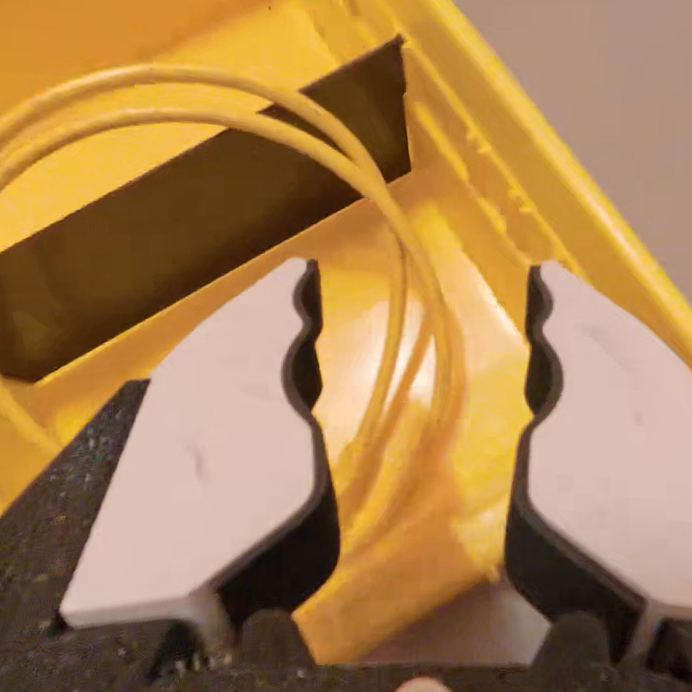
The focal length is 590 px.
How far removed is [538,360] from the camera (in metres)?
0.097

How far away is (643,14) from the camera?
0.248 m

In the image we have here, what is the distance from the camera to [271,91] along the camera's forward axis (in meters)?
0.179

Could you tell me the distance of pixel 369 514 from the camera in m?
0.223

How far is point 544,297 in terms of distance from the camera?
0.364ft

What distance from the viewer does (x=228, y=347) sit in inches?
4.00
